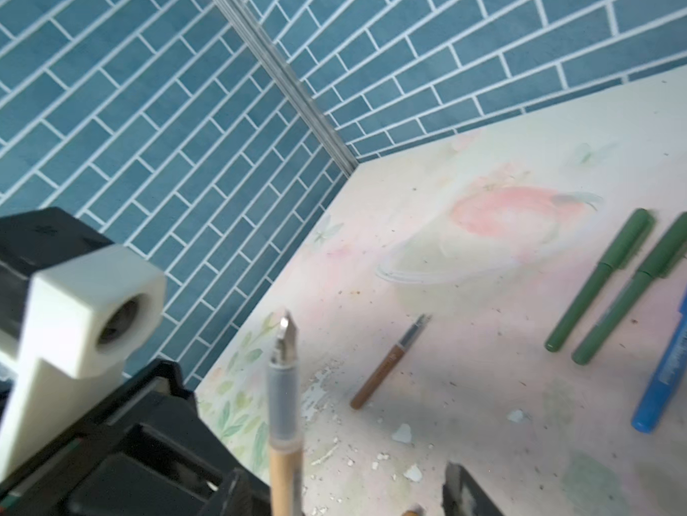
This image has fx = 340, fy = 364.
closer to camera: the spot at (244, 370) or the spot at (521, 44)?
The spot at (521, 44) is in front.

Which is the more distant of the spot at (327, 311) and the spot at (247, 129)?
The more distant is the spot at (247, 129).

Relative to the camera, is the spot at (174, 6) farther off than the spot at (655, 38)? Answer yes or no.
Yes

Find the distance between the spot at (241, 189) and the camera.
The depth is 755 millimeters.

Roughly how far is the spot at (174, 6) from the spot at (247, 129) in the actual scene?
Around 225 millimeters, point to point.

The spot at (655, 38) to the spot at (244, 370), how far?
Around 673 millimeters, point to point.

